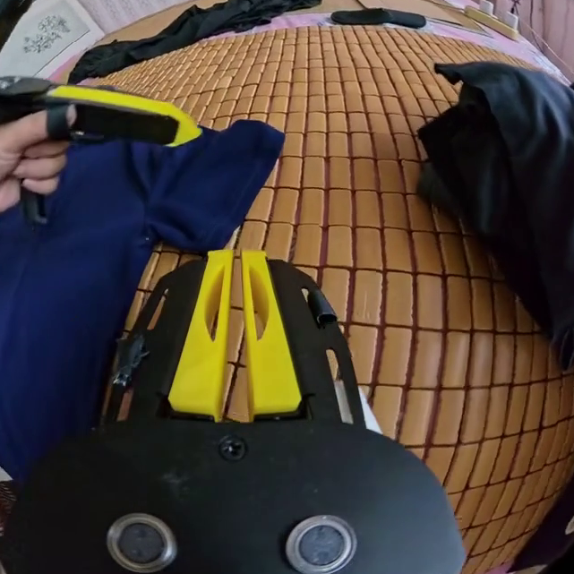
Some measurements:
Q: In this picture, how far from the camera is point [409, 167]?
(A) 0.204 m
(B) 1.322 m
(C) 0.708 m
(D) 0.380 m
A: A
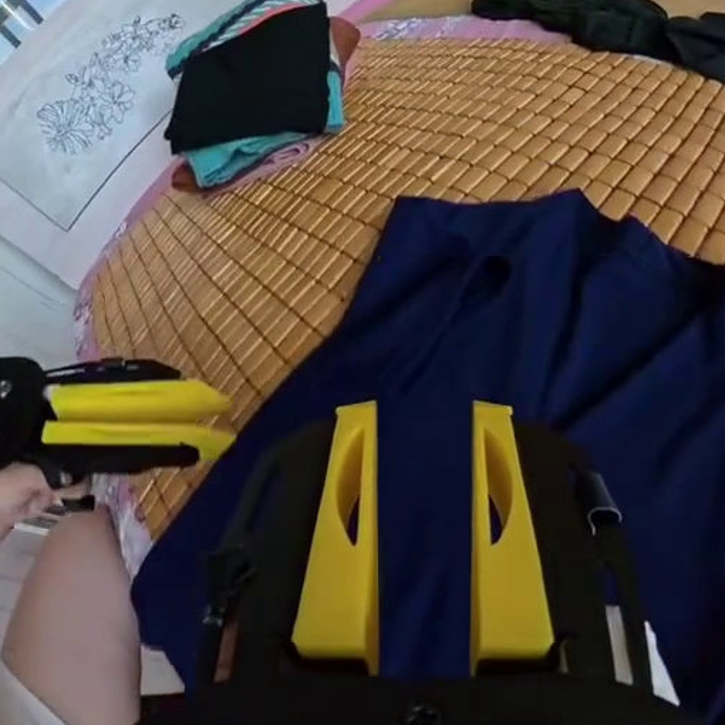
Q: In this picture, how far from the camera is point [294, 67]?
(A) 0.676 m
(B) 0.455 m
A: B
